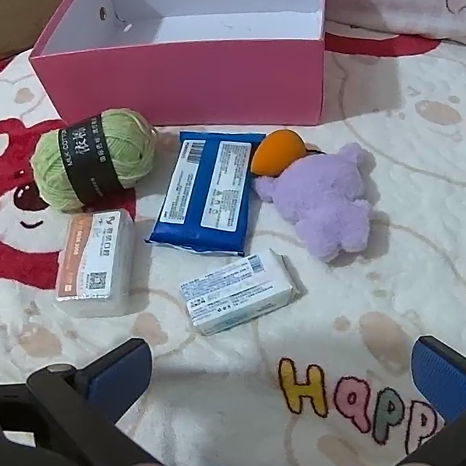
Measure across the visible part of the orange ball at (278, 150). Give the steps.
Physical span ≈ 5.2 cm
Endpoints: (251, 171), (299, 136)
Span in the image = sqrt((299 - 251)^2 + (171 - 136)^2) = 59 px
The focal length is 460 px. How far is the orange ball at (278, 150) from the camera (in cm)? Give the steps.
Distance = focal length * physical span / span in the image = 460 * 5.2 / 59 = 40.5 cm
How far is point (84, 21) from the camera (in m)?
0.46
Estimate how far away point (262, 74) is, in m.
0.38
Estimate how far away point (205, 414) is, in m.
0.30
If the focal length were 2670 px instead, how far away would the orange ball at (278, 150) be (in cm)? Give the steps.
Distance = focal length * physical span / span in the image = 2670 * 5.2 / 59 = 235.3 cm
